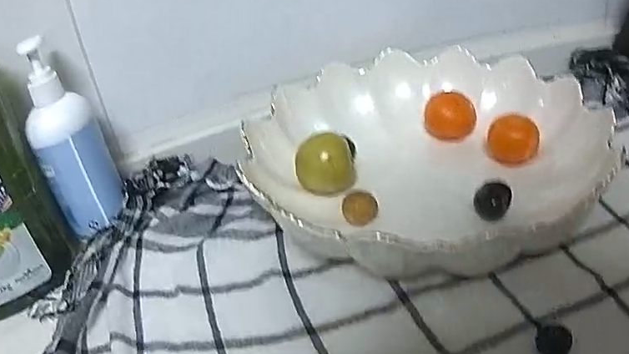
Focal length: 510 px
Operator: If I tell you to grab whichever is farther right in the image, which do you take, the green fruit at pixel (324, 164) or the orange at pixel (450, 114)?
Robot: The orange.
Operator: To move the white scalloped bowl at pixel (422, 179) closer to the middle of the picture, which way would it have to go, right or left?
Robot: Left.
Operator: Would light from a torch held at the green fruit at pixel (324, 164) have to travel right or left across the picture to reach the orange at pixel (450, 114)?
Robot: Right.
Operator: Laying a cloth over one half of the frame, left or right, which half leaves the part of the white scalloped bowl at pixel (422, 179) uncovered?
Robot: Left.
